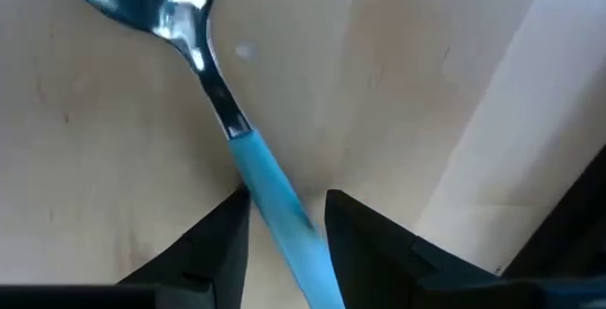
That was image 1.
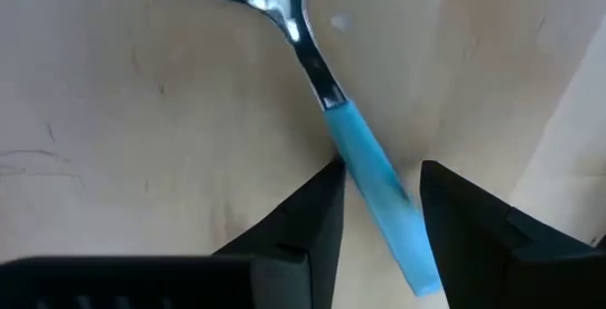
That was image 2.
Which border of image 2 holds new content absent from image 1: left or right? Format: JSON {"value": "left"}
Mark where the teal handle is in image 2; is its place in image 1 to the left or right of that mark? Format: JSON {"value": "left"}
